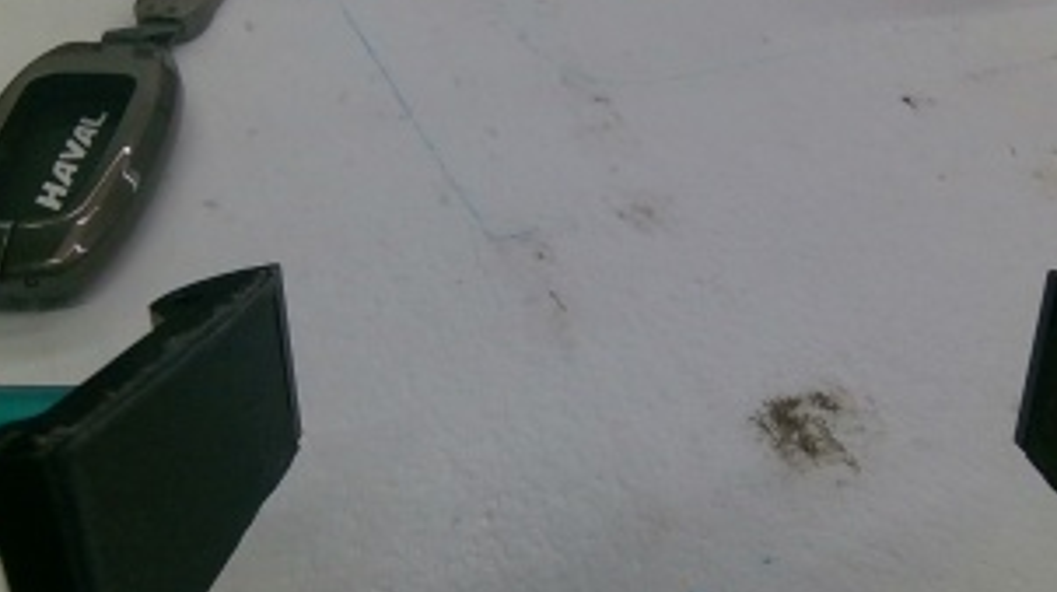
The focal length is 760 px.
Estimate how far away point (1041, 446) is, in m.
0.093
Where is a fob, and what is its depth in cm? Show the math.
Position in the image: (68, 148)
Opposite edges: (5, 89), (162, 167)
Apparent size = sqrt((162 - 5)^2 + (167 - 89)^2) = 175 px
Actual size: about 4.4 cm
Depth = focal length * actual size / apparent size = 760 * 4.4 / 175 = 19.1 cm
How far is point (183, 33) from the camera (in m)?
0.238
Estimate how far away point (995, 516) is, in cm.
15.8
